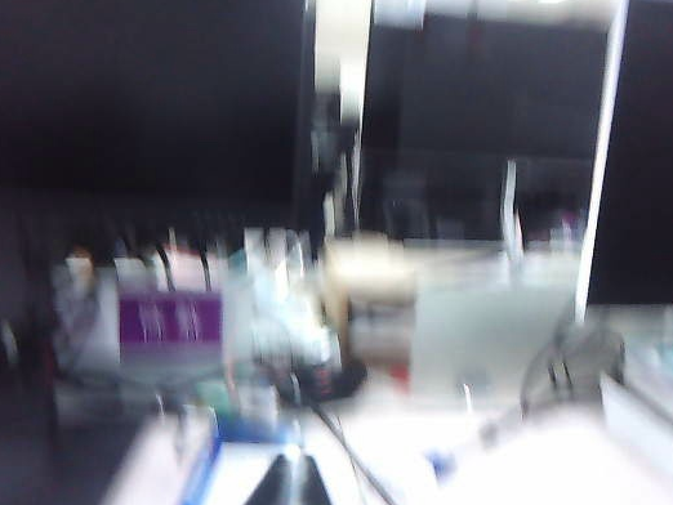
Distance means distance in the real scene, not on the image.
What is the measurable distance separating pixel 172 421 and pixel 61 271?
21.0 centimetres

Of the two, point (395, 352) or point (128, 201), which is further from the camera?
point (395, 352)

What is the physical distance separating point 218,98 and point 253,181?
2.72 inches

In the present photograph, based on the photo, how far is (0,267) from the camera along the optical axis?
0.524 m

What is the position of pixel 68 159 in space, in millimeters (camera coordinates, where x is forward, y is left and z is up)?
(461, 207, 73)

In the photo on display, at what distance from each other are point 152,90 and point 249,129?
7.8 centimetres

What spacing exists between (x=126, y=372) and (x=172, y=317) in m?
0.080

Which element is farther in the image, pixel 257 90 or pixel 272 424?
pixel 272 424

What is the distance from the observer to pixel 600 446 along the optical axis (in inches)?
25.38

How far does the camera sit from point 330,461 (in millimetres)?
591

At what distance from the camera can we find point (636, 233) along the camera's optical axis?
20.99 inches

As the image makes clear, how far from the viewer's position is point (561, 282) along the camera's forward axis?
0.715 meters

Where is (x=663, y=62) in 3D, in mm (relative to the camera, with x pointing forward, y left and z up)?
(503, -285, 166)

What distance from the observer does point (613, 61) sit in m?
0.499

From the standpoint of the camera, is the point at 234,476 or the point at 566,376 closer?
the point at 234,476

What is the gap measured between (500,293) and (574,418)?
0.172 metres

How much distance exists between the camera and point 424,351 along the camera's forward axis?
717 millimetres

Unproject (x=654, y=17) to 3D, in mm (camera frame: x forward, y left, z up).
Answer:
(494, -273, 202)

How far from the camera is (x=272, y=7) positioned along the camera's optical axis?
1.464 feet

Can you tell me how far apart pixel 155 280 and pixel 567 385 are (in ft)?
1.708

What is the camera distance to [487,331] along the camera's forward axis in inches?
28.34
